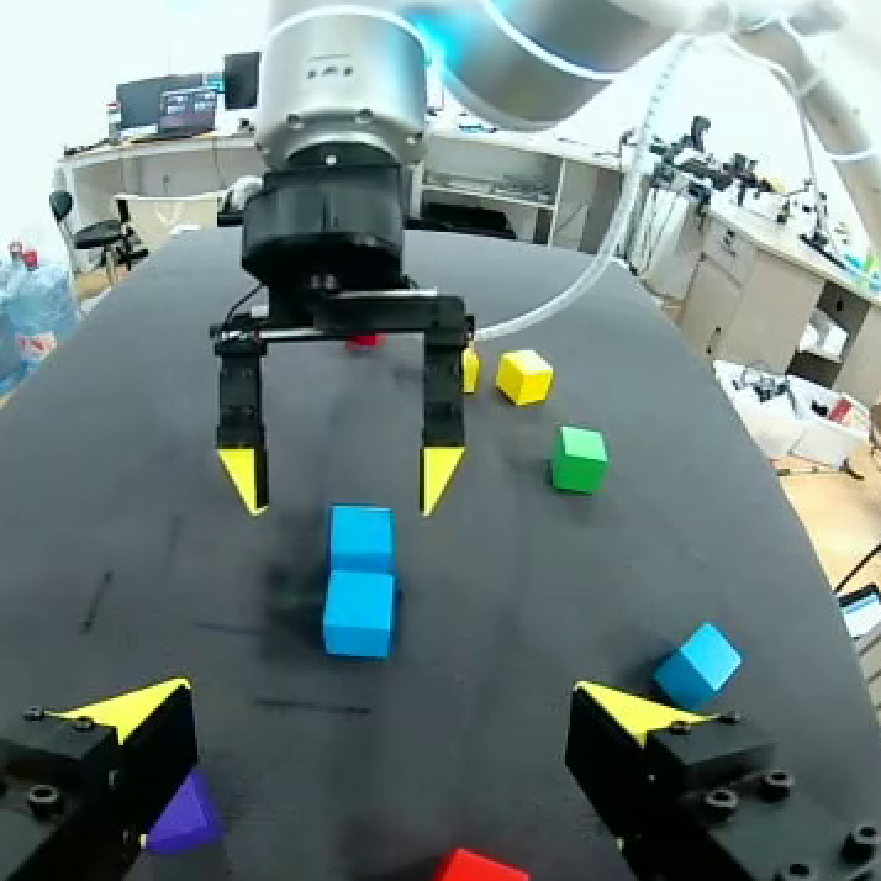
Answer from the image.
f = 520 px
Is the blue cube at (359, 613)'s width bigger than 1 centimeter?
Yes.
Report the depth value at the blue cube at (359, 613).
Looks like 22.9 centimeters.
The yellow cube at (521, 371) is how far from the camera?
37.6 centimeters or so.
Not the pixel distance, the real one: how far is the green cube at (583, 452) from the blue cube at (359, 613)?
roughly 18.2 centimeters
